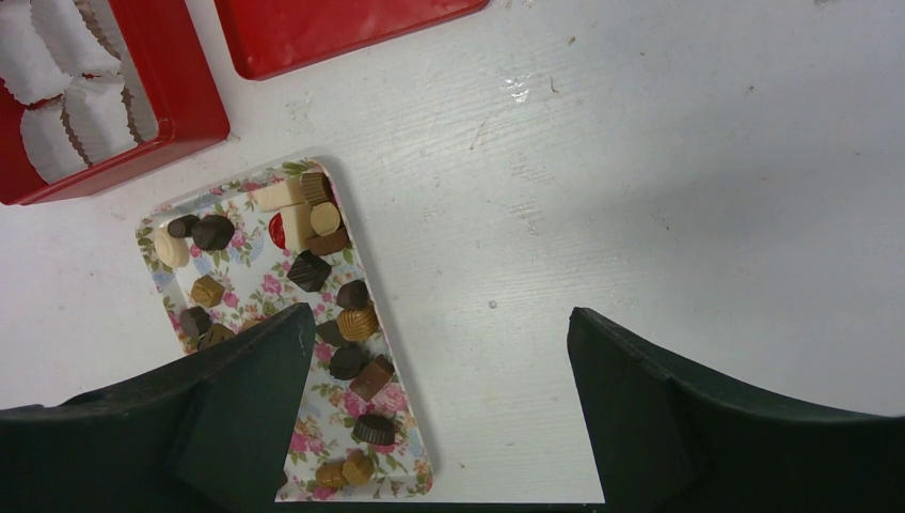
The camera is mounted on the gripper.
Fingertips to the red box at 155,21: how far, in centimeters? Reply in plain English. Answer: From the fingertips, the distance to the red box at 155,21 comes to 32.0 cm.
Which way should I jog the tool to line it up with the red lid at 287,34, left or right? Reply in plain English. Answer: Horizontally, the red lid at 287,34 is offset from the gripper to the left.
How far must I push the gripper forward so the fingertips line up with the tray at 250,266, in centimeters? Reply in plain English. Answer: The fingertips would draw level with the tray at 250,266 after a forward move of 16.7 cm.
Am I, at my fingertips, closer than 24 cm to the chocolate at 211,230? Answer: no
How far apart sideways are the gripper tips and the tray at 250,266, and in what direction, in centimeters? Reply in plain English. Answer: With respect to the gripper tips, the lateral displacement of the tray at 250,266 is 16.8 cm left.
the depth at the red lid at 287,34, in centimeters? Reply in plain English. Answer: The distance between the lens and the red lid at 287,34 is 33.4 cm.
